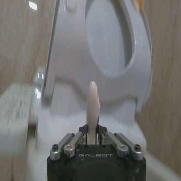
**How far off is the lid at 113,34 from whoever took this picture, in cm? Leave out the unit.**
48.3

**Estimate how far from the lens point 73,110 is. Use cm. Leave out the unit.**
37.8

**Estimate how far from the lens point 55,44 is. Use cm. Leave out the unit.**
32.6

